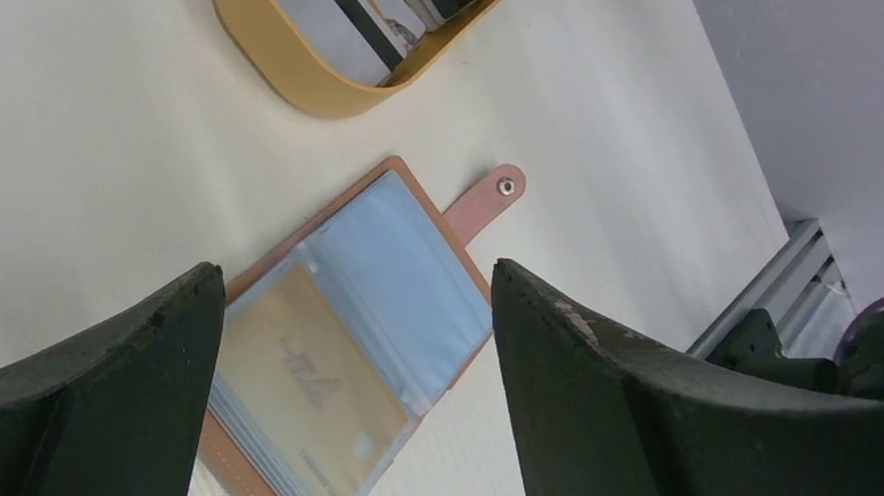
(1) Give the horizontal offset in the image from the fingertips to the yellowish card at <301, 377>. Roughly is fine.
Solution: 2 centimetres to the left
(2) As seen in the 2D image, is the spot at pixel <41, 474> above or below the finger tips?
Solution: below
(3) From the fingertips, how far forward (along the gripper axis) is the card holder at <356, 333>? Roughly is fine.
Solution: 3 centimetres
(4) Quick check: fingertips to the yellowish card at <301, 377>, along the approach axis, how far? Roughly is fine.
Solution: 1 centimetre
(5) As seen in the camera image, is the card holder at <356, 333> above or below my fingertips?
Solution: below
